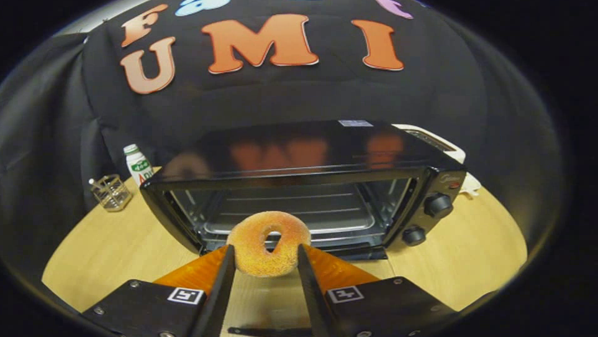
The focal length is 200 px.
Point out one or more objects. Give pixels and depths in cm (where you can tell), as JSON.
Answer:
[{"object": "small clear glass cup", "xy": [111, 192]}, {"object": "sugared doughnut", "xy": [268, 250]}, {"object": "white appliance", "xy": [441, 142]}, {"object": "light wooden worktop", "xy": [112, 251], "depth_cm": 25.7}, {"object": "black toaster oven", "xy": [308, 186]}, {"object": "wire rack", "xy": [299, 211]}]

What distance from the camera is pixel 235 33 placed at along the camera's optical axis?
0.576 metres

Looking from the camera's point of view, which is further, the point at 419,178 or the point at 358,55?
the point at 358,55

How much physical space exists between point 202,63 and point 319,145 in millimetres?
712

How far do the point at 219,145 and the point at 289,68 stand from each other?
54.9 cm

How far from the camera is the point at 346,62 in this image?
0.648 meters

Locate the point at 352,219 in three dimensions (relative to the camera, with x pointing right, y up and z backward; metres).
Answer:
(0.078, -0.081, -0.273)

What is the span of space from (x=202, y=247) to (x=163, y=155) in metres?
0.839

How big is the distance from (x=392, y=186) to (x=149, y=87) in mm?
1002

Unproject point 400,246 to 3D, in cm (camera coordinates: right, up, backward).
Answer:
(17.8, -14.6, -29.0)

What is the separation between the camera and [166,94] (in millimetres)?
696

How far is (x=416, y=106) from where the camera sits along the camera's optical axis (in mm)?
718

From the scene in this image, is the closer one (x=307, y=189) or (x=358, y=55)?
(x=307, y=189)

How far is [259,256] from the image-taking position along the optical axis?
0.134m

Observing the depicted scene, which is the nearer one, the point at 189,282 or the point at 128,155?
the point at 189,282

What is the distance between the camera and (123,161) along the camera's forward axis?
840 millimetres

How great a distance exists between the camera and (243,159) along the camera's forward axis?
229mm

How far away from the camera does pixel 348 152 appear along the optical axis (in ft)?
0.750
